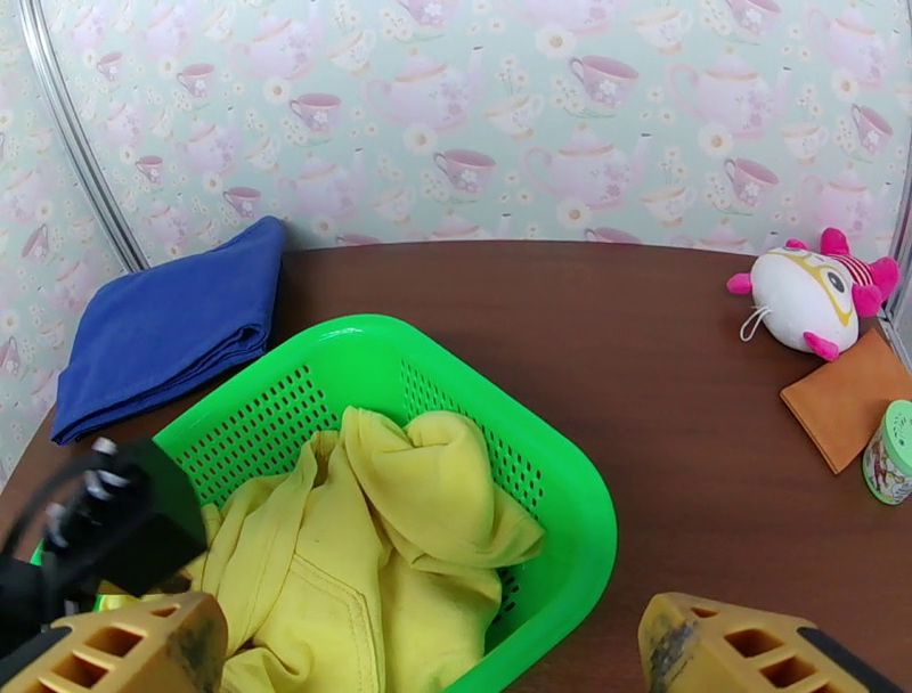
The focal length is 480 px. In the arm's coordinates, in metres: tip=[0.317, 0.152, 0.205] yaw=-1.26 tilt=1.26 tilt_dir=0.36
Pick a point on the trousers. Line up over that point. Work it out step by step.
Trousers: at (422, 513)
Spot straight below the gripper: (500, 683)
Error right in the image ≈ -0.039 m
Error up in the image ≈ 0.099 m
Image right, in the arm's axes = (cos(yaw), sin(yaw)) = (cos(-1.26), sin(-1.26)) = (0.306, -0.952)
Image up, in the arm's axes = (-sin(yaw), cos(yaw)) = (0.952, 0.306)
Move = error right * image right + error up * image up = -0.039 * (0.306, -0.952) + 0.099 * (0.952, 0.306) = (0.082, 0.067) m
New position = tip + move = (0.317, 0.152) + (0.082, 0.067) = (0.399, 0.219) m
Distance to move = sqrt(0.082^2 + 0.067^2) = 0.106 m
Lined up before moving (within 0.02 m)? 0.106 >= 0.02, so no
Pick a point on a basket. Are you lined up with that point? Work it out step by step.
Basket: at (576, 502)
Spot straight below the gripper: (500, 683)
Error right in the image ≈ 0.041 m
Error up in the image ≈ 0.080 m
Image right, in the arm's axes = (cos(yaw), sin(yaw)) = (cos(-1.26), sin(-1.26)) = (0.306, -0.952)
Image up, in the arm's axes = (-sin(yaw), cos(yaw)) = (0.952, 0.306)
Move = error right * image right + error up * image up = 0.041 * (0.306, -0.952) + 0.080 * (0.952, 0.306) = (0.089, -0.015) m
New position = tip + move = (0.317, 0.152) + (0.089, -0.015) = (0.406, 0.137) m
Distance to move = sqrt(0.089^2 + (-0.015)^2) = 0.090 m
Lined up (within 0.02 m)? 0.090 >= 0.02, so no
